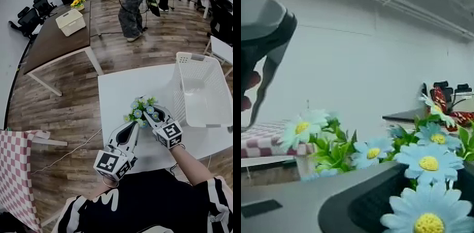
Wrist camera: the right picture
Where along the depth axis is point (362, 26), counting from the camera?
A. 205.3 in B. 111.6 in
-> B
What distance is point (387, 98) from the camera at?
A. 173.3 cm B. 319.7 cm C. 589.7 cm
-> B
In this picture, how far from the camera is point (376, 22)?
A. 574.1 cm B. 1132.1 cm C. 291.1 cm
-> C
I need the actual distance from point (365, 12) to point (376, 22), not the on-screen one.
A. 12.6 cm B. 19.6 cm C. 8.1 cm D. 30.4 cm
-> D
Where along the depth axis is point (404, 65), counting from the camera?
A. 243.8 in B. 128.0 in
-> B
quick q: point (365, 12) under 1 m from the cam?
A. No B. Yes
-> A
